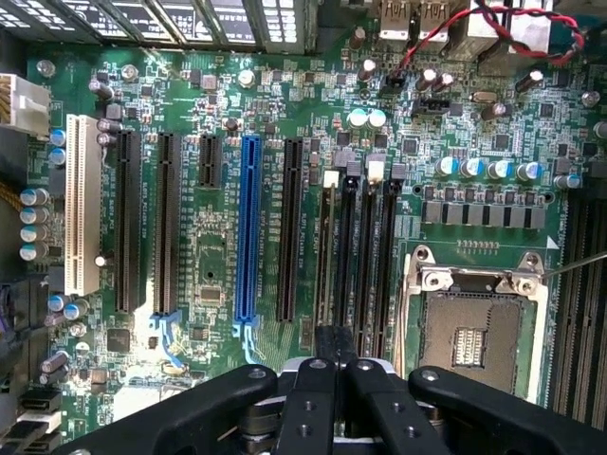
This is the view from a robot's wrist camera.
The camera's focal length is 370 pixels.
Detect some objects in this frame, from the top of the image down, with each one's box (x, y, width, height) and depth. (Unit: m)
- green computer motherboard: [28, 37, 579, 403]; 0.183 m
- white plastic connector: [0, 73, 50, 64]; 0.165 m
- white plastic connector: [64, 115, 38, 181]; 0.171 m
- white plastic connector: [367, 160, 18, 24]; 0.167 m
- white plastic connector: [322, 171, 18, 18]; 0.174 m
- white plastic connector: [17, 410, 45, 24]; 0.191 m

